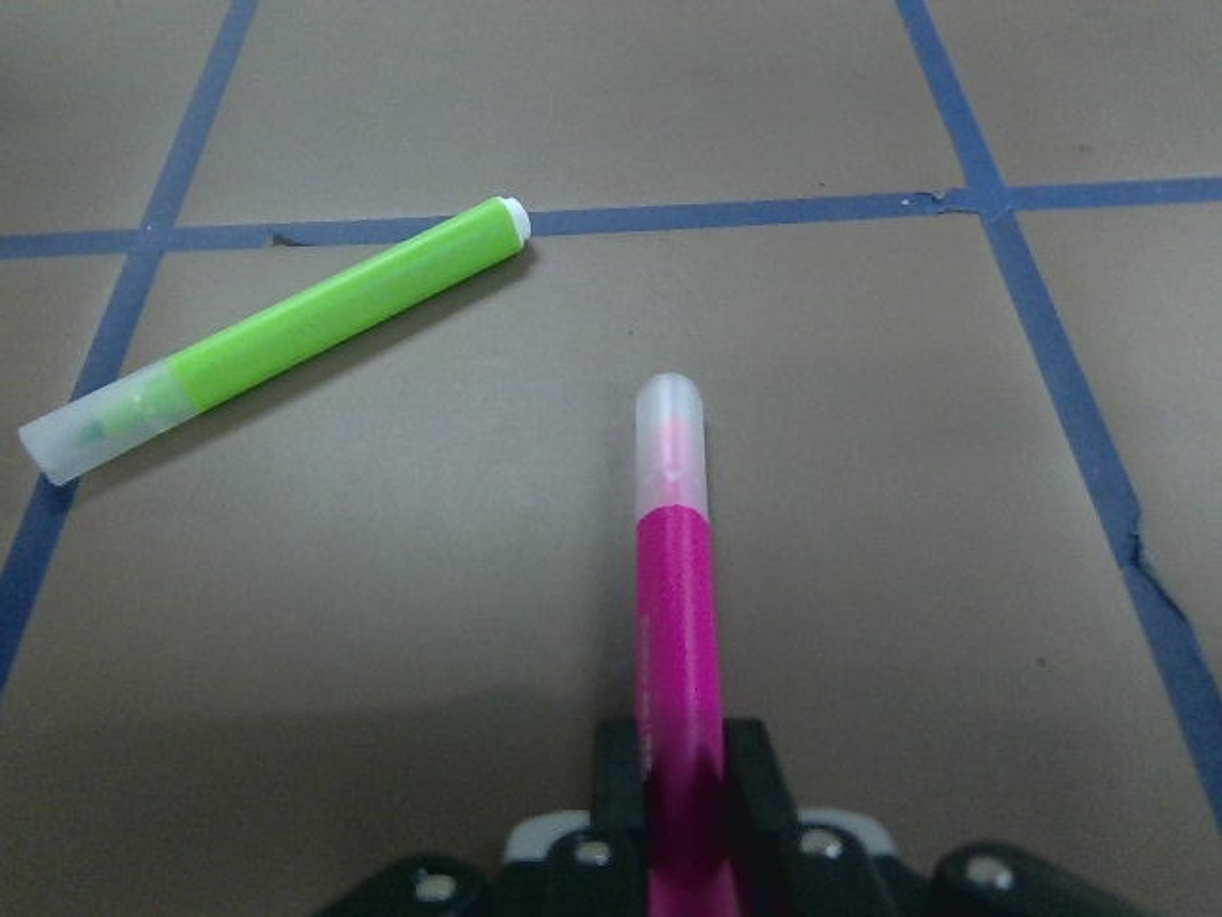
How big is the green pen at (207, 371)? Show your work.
Actual span ~ 13.1 cm
Opposite edges: (35, 458), (525, 213)
Span in pixels = sqrt((525 - 35)**2 + (458 - 213)**2) = 548 px
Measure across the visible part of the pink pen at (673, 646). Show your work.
Actual span ~ 1.5 cm
Opposite edges: (638, 649), (714, 644)
Span in pixels = sqrt((714 - 638)**2 + (649 - 644)**2) = 76 px
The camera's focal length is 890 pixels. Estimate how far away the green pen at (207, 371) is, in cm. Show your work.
Depth = focal length * actual span / span in pixels = 890 * 13.1 / 548 = 21.3 cm
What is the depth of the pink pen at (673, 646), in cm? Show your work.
Depth = focal length * actual span / span in pixels = 890 * 1.5 / 76 = 17.6 cm
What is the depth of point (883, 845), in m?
0.145
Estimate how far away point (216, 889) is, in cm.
15.8
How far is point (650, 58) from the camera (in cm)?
29.9
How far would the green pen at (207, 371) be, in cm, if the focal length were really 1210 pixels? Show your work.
Depth = focal length * actual span / span in pixels = 1210 * 13.1 / 548 = 28.9 cm
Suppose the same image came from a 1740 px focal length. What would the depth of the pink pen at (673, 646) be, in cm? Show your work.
Depth = focal length * actual span / span in pixels = 1740 * 1.5 / 76 = 34.3 cm
